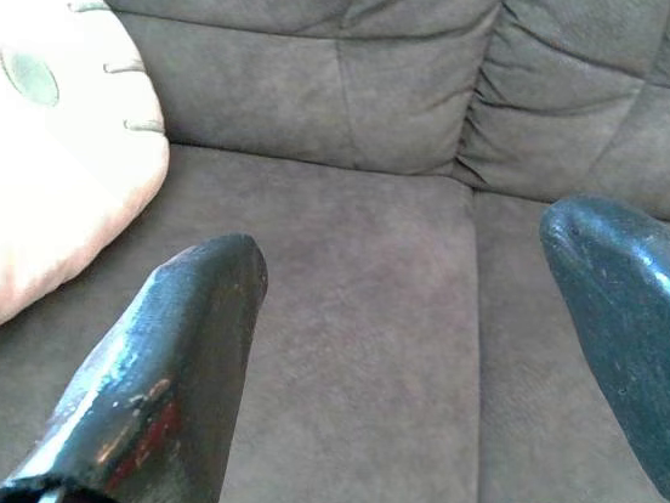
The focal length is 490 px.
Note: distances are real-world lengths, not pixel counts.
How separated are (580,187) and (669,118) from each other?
98 mm

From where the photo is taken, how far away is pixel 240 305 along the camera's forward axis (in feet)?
0.263

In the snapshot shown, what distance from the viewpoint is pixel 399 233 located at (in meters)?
0.453

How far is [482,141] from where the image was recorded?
50.1 cm

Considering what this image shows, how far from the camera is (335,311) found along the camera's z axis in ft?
1.262

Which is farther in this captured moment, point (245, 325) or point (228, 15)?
point (228, 15)

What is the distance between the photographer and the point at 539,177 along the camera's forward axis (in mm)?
499

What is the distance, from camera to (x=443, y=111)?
0.484 meters

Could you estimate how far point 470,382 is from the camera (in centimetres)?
37.5

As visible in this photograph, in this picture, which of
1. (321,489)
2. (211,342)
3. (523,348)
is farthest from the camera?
(523,348)

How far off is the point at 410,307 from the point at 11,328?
301 millimetres

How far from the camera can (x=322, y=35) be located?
0.444 metres

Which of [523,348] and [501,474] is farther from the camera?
[523,348]

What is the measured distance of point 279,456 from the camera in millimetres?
317

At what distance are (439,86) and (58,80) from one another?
0.321m

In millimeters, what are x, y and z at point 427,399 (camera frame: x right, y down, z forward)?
(69, 109, 356)

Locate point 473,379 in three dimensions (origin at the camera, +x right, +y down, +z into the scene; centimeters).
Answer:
(10.9, 10.0, 37.7)

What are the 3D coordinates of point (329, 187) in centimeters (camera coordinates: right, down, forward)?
(-0.5, -6.4, 48.5)

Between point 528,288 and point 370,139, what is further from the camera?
point 370,139

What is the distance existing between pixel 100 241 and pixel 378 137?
0.272 m

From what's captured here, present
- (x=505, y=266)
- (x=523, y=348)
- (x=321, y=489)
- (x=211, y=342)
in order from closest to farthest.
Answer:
(x=211, y=342) < (x=321, y=489) < (x=523, y=348) < (x=505, y=266)

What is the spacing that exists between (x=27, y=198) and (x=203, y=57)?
0.700 feet
